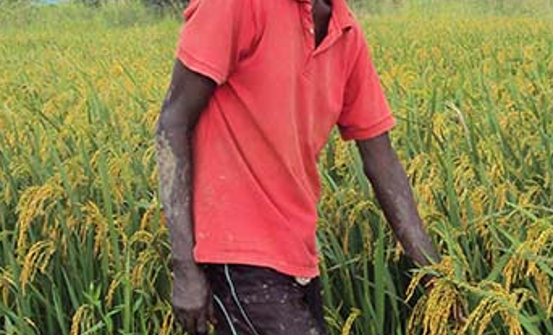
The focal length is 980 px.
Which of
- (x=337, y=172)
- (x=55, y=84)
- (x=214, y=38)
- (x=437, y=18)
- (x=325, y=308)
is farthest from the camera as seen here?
(x=437, y=18)

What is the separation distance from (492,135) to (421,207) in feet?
3.14

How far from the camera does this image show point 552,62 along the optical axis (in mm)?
6076

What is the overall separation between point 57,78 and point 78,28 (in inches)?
421

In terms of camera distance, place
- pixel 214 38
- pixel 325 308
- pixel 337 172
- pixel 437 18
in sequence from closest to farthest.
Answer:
pixel 214 38 < pixel 325 308 < pixel 337 172 < pixel 437 18

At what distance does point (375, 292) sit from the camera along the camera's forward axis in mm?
2631

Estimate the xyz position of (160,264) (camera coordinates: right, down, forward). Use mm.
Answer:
(-335, 285, 2926)

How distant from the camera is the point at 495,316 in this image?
252 centimetres

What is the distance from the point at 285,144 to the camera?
2.32 m

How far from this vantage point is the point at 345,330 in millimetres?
2261

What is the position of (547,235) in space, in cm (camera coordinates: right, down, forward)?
(66, 17, 234)

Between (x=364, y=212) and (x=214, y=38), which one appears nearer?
(x=214, y=38)

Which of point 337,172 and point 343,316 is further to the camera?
point 337,172

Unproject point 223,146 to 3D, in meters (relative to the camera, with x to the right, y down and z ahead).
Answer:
(-0.12, -0.05, 2.33)

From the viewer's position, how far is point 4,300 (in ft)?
9.77

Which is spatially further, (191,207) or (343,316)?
(343,316)

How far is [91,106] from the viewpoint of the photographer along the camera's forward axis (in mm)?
4548

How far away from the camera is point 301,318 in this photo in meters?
2.28

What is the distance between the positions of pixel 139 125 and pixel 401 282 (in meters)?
1.79

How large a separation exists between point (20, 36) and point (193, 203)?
13161 millimetres

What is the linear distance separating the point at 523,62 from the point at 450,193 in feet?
13.7

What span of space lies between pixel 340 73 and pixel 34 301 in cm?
135

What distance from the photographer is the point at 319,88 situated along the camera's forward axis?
8.09ft
